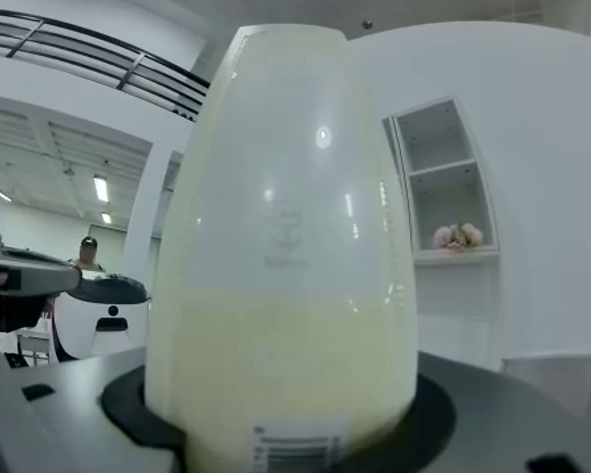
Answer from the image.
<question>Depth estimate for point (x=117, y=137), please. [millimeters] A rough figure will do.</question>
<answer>1436</answer>
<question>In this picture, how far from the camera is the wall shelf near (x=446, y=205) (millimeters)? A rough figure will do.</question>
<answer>775</answer>
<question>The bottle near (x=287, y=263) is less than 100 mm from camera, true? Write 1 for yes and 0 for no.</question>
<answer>1</answer>
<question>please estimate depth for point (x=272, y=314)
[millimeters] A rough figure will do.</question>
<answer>61</answer>
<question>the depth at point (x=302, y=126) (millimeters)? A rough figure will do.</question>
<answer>84</answer>
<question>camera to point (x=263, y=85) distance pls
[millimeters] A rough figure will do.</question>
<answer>90</answer>
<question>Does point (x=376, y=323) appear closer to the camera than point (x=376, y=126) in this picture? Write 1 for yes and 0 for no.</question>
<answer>1</answer>
